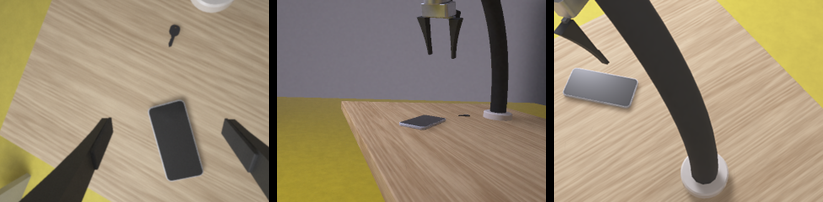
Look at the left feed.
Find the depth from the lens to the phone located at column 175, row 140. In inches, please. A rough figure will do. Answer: The phone located at column 175, row 140 sits about 11 in away.
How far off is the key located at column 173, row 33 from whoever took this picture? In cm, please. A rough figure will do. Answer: Maybe 26 cm.
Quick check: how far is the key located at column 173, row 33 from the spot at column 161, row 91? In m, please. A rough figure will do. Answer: Approximately 0.11 m.
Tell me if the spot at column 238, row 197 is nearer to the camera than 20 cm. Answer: No
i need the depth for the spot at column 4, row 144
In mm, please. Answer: That's 1158 mm.
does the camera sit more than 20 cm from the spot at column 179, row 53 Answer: Yes
